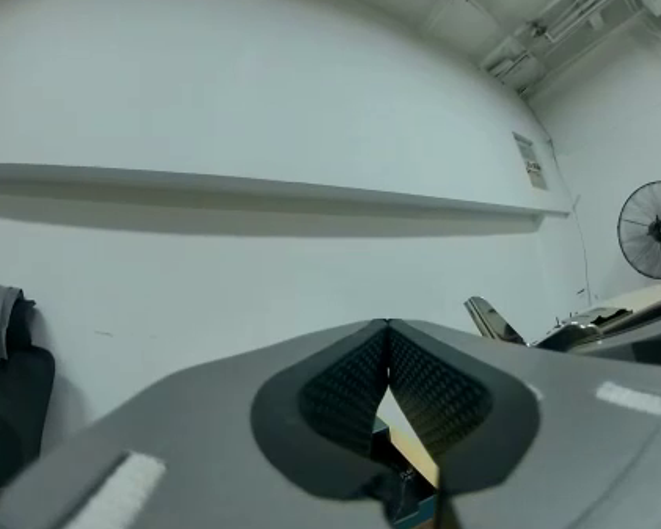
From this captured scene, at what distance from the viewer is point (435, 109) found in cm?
112.7

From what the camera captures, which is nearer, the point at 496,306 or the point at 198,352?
the point at 198,352

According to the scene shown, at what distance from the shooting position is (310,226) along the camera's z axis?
970 mm

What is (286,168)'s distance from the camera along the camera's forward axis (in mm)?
805

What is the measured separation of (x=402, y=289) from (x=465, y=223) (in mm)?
626

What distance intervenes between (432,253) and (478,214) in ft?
1.73

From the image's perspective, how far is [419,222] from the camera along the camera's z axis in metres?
1.14

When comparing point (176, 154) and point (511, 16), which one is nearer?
point (176, 154)

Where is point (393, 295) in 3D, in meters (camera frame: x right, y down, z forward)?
(0.272, 0.146, 1.040)

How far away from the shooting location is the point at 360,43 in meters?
1.02

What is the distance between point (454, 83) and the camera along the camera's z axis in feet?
4.16

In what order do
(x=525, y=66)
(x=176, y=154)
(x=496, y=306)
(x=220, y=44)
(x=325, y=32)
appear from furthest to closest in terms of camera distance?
(x=525, y=66) → (x=496, y=306) → (x=325, y=32) → (x=220, y=44) → (x=176, y=154)

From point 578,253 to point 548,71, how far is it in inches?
87.82

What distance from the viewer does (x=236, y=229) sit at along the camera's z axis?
0.88m

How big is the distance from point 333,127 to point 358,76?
426mm

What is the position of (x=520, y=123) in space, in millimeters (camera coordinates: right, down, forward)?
(1844, -1359, 1555)

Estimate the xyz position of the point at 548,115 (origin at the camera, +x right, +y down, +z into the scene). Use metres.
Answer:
(2.478, -1.659, 1.605)

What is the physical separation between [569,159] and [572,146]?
0.505 feet

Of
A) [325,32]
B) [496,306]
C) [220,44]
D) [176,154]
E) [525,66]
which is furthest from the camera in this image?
[525,66]

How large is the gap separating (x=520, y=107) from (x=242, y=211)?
2.91 metres

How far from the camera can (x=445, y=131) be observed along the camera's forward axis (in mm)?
1116

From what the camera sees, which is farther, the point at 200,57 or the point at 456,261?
the point at 456,261

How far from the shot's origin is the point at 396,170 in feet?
3.12
